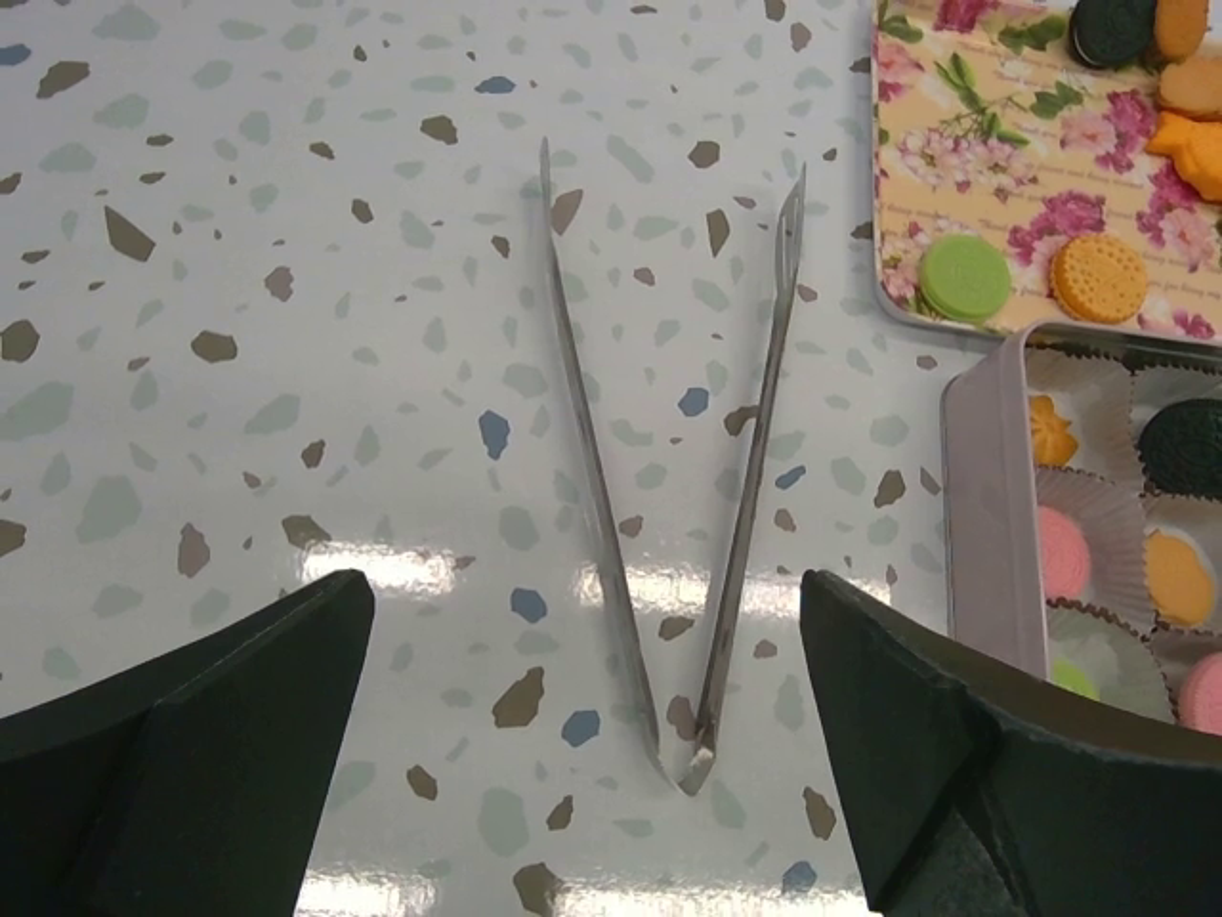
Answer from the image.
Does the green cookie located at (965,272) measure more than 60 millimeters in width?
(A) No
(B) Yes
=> (A) No
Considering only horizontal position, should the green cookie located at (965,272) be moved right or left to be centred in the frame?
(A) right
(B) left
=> (B) left
